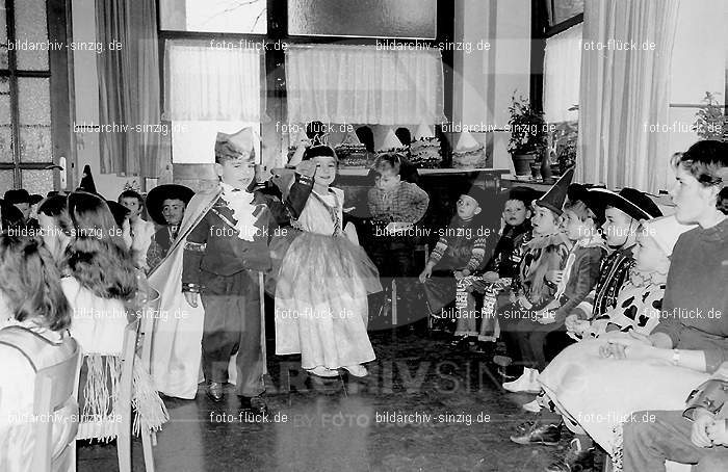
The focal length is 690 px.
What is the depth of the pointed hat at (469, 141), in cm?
636.7
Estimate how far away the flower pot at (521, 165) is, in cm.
586.5
